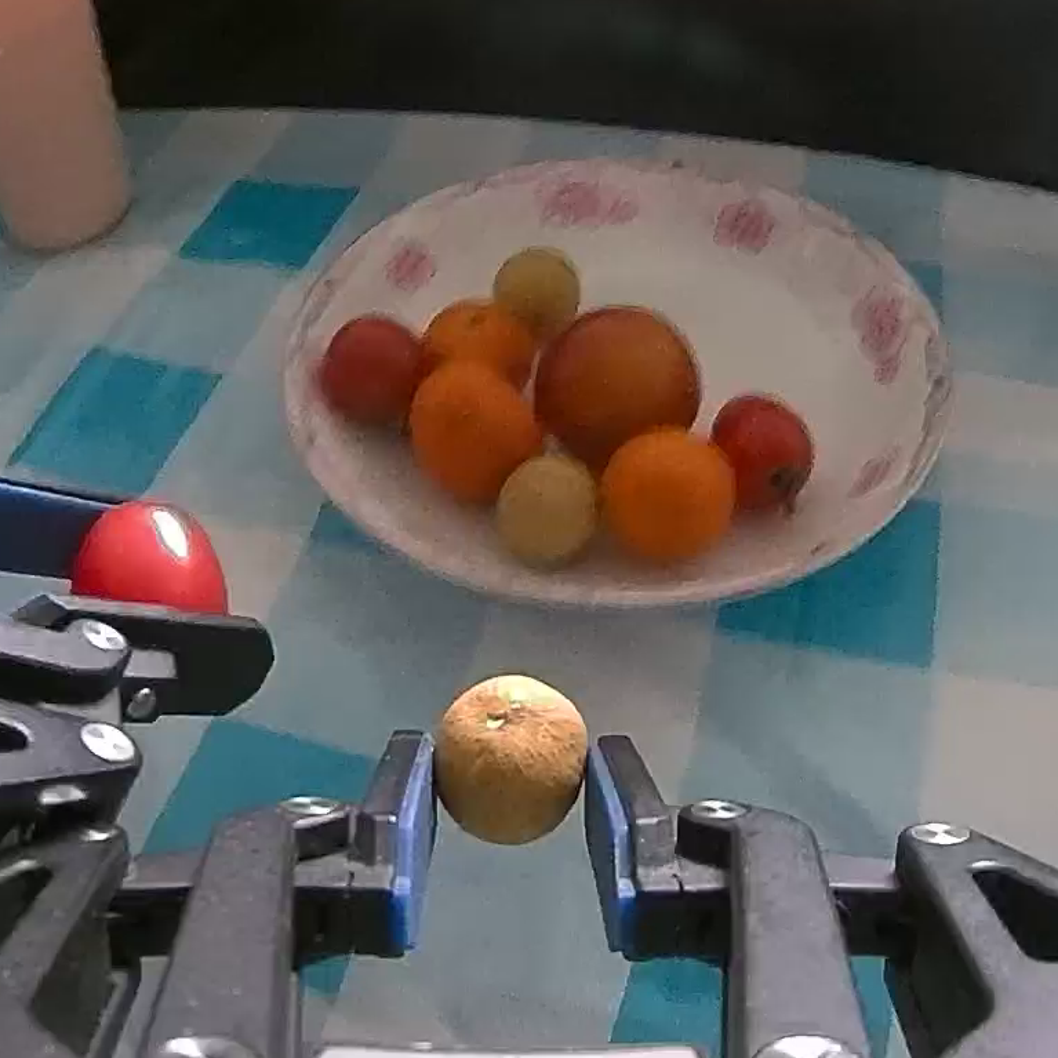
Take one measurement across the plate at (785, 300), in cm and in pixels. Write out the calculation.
True span ≈ 17.8 cm
Opposite edges: (283, 384), (948, 384)
Span in pixels = 948 − 283 = 665 px
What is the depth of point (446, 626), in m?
0.26
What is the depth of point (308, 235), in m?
0.38
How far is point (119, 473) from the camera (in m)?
0.30
